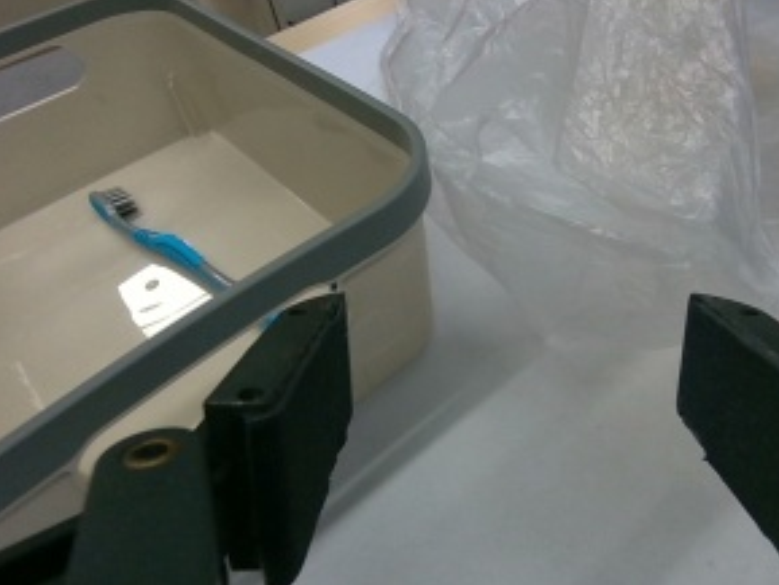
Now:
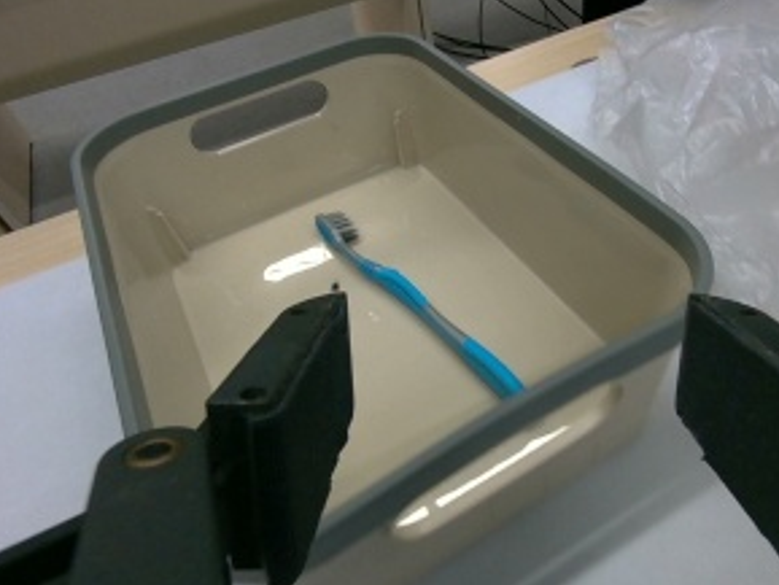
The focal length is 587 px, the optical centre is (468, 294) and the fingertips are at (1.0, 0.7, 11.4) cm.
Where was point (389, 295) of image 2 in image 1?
[168, 260]
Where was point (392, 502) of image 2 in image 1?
[83, 427]
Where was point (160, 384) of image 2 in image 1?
out of view
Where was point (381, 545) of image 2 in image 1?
[73, 479]
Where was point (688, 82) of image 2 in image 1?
[450, 3]
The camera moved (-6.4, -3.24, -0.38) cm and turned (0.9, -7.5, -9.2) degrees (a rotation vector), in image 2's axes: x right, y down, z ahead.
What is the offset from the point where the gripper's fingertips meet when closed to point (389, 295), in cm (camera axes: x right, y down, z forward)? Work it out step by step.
In image 1: (168, 260)
Lens distortion: small
With the camera's turn undone = (168, 260) rotated by (-0.9, 7.5, 9.2) degrees = (267, 232)
Disparity in x = 267 − 389 = -122 px
Pixels from centre = 267 − 468 = -201 px
Depth = (focal length × move right − pixels from centre × move ahead) ÷ disparity = (587 × (-6.4) − (-201) × (-0.38)) ÷ (-122) = (-3756.8 − 76.38) ÷ (-122) = -3833.18 ÷ (-122) = 31.4 cm
Right of the camera = (x − centre x) × depth ÷ focal length = (389 − 468) × 31.4 ÷ 587 = -4.2 cm
Down from the camera = (y − centre y) × depth ÷ focal length = (295 − 294) × 31.4 ÷ 587 = 0.1 cm
From the fingertips = (right, down, depth) − fingertips = (-4.2, 0.1, 31.4) − (1.0, 0.7, 11.4) = (-5.2, -0.6, 20.0) cm
Between the fingers? no
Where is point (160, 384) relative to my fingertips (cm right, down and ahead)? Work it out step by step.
In image 1: out of view, so can't triangulate
Depth by eye ≈ 21.5 cm
Right of the camera = (x − centre x) × depth ÷ focal length = (160 − 468) × 21.5 ÷ 587 = -11.3 cm
Down from the camera = (y − centre y) × depth ÷ focal length = (384 − 294) × 21.5 ÷ 587 = 3.3 cm
From the fingertips = (right, down, depth) − fingertips = (-11.3, 3.3, 21.5) − (1.0, 0.7, 11.4) = (-12.3, 2.6, 10.1) cm
Between the fingers? no
